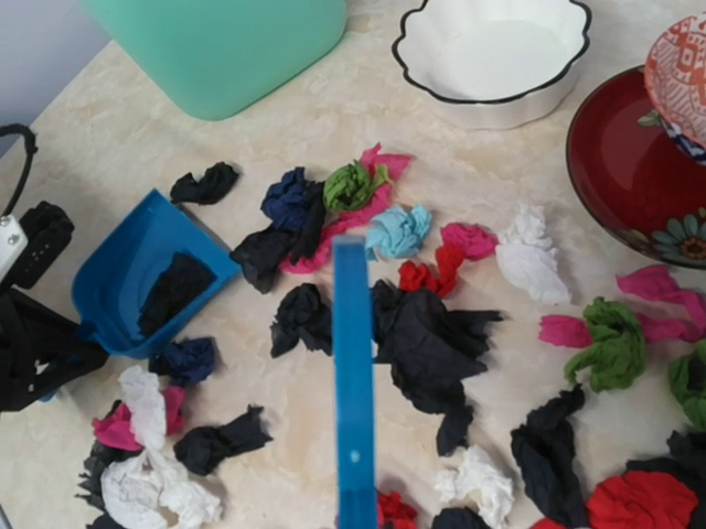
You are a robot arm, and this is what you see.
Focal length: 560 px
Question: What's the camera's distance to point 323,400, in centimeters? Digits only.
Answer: 33.7

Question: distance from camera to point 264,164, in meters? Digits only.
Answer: 0.449

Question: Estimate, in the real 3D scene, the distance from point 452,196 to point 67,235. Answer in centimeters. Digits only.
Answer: 25.2

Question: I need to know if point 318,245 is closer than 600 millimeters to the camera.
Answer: Yep

